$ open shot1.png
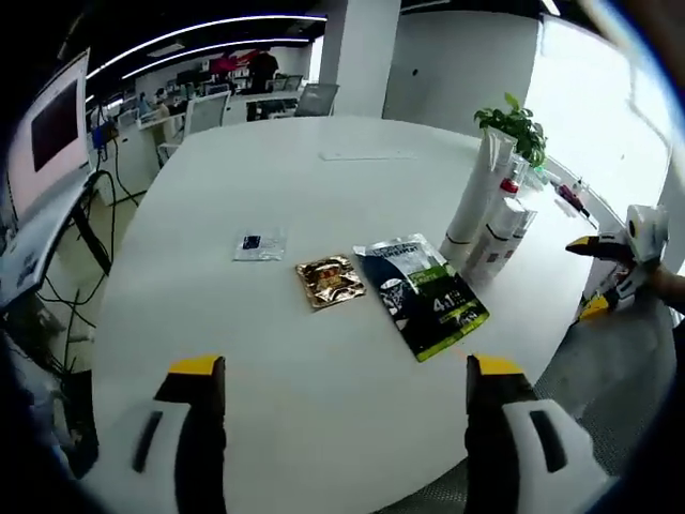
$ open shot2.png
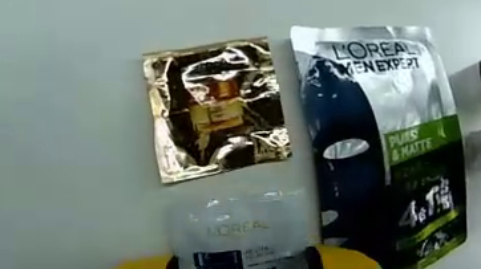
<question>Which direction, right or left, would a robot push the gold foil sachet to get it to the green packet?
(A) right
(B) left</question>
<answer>(A) right</answer>
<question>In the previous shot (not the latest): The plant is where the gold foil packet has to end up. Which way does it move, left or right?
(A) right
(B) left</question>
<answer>(A) right</answer>
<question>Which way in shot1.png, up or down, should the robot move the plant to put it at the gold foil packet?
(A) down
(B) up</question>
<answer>(A) down</answer>
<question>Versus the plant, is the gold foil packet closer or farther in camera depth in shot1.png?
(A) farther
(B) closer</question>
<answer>(B) closer</answer>
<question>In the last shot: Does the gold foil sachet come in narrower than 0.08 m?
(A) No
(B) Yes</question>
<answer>(B) Yes</answer>
